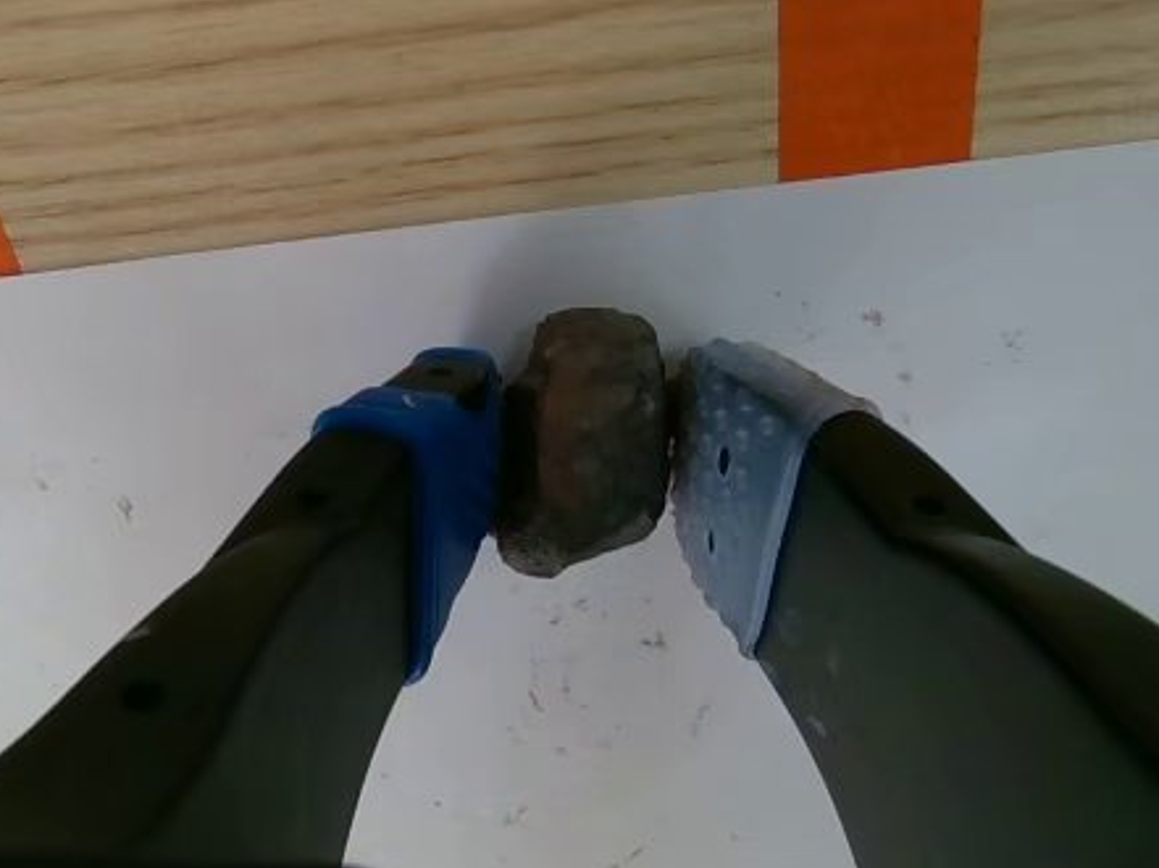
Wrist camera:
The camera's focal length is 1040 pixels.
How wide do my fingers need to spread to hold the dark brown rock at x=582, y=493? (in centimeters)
2.0 cm

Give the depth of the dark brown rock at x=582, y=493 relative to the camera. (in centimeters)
12.2 cm

